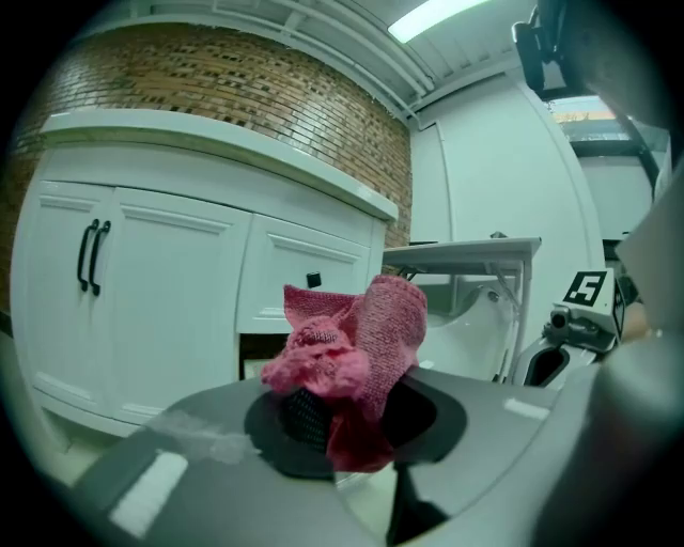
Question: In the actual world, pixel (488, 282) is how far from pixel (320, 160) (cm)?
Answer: about 114.3 cm

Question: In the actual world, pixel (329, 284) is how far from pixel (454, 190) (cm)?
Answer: about 138.0 cm

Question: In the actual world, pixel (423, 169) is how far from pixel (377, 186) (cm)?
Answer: about 67.3 cm

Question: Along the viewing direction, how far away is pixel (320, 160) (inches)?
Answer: about 11.8 in

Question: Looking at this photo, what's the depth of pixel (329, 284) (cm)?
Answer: about 36.5 cm

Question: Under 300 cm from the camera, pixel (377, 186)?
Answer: yes

